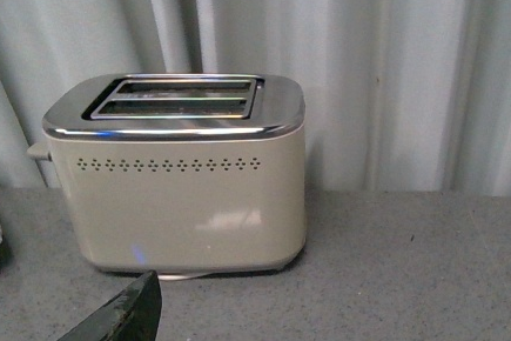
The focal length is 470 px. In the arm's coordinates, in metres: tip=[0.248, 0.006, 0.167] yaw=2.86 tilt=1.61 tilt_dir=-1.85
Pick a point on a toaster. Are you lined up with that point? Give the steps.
Toaster: pixel (180, 167)
Going straight down, the gripper lands: below the image
Gap right in the image: about -0.128 m
Gap up in the image: about 0.307 m
Image right, in the arm's axes = (cos(yaw), sin(yaw)) = (cos(2.86), sin(2.86)) = (-0.961, 0.278)
Image up, in the arm's axes = (-sin(yaw), cos(yaw)) = (-0.278, -0.961)
Move = gap right * image right + gap up * image up = -0.128 * (-0.961, 0.278) + 0.307 * (-0.278, -0.961) = (0.038, -0.331) m
Goal = tip + move = (0.248, 0.006) + (0.038, -0.331) = (0.286, -0.325) m
Length of the move = sqrt(0.038^2 + (-0.331)^2) = 0.333 m
Lined up (within 0.02 m)? 0.333 >= 0.02, so no
